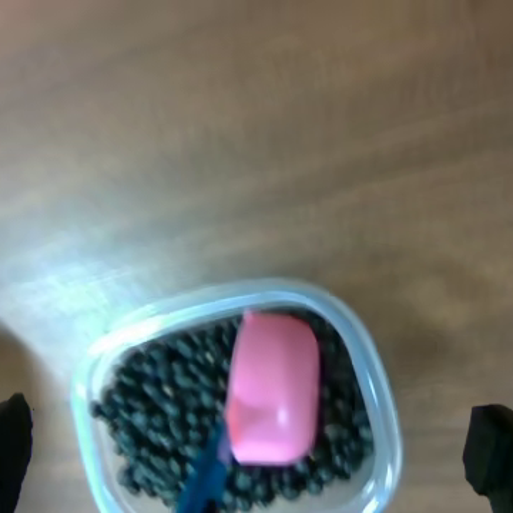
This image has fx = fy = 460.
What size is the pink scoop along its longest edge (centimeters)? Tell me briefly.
6.7 centimetres, roughly.
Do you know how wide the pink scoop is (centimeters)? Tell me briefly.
Roughly 4.2 centimetres.
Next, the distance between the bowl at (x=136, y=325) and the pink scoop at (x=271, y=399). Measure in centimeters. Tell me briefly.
About 8.2 centimetres, straight-line.
